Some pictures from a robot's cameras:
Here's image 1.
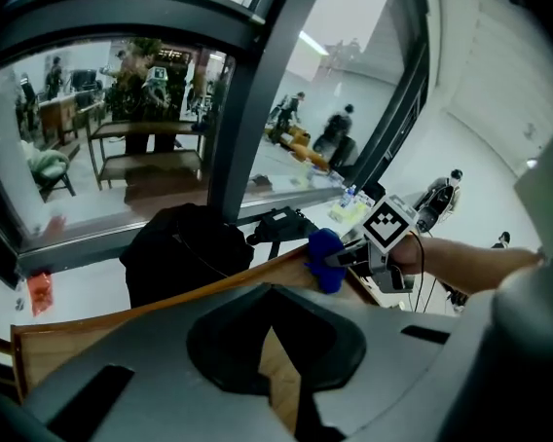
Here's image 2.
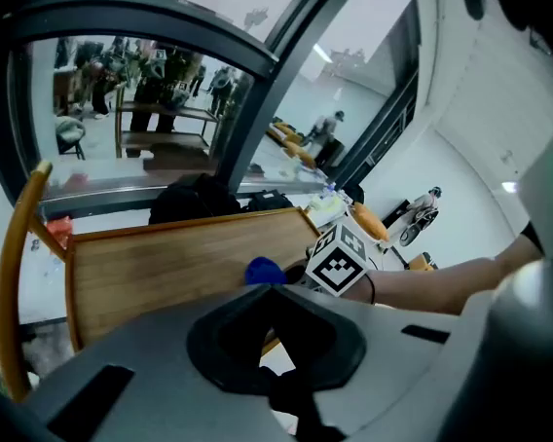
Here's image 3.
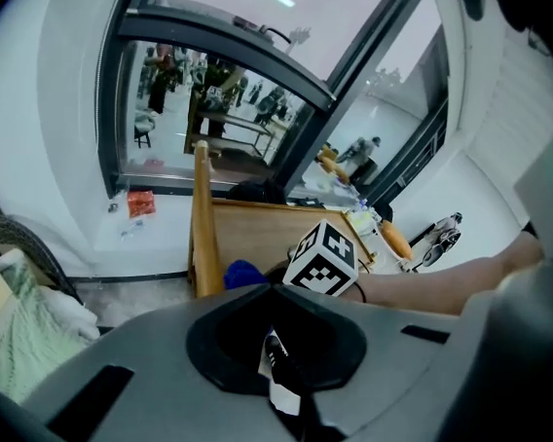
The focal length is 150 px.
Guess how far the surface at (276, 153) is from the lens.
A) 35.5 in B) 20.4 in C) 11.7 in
A

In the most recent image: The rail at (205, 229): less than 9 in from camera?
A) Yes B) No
A

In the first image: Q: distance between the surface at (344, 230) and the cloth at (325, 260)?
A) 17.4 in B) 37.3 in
B

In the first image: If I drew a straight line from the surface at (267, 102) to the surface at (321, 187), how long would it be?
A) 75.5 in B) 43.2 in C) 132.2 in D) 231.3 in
B

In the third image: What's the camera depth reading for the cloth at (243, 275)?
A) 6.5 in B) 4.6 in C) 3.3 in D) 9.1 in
D

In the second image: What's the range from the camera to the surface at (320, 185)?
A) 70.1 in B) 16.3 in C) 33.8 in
A

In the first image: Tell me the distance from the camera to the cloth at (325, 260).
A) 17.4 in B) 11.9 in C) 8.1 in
B

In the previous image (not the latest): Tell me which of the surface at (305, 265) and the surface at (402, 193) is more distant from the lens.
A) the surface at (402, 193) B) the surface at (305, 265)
A

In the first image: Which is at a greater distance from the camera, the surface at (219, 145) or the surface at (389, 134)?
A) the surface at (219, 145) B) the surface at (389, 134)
B

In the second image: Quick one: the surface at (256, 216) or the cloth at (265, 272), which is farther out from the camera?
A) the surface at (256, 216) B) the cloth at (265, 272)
A

